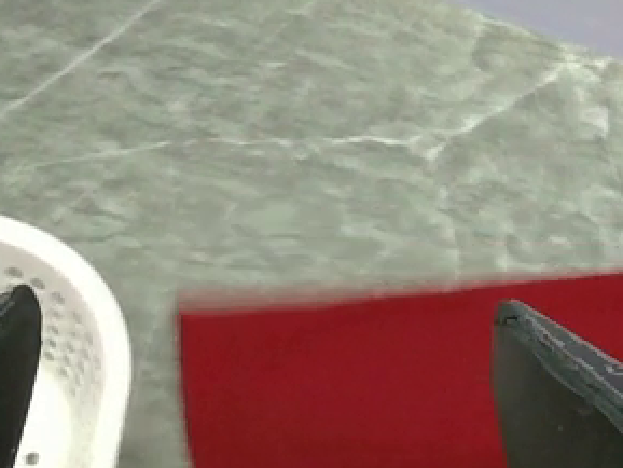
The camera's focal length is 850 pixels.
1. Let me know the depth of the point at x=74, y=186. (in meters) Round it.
about 0.48 m
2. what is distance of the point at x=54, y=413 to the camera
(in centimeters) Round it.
about 40 cm
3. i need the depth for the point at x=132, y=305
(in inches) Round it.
about 18 in
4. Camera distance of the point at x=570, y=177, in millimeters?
about 576 mm
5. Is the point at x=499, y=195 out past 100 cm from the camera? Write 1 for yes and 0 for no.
0
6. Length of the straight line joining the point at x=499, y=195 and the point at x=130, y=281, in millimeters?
about 245 mm
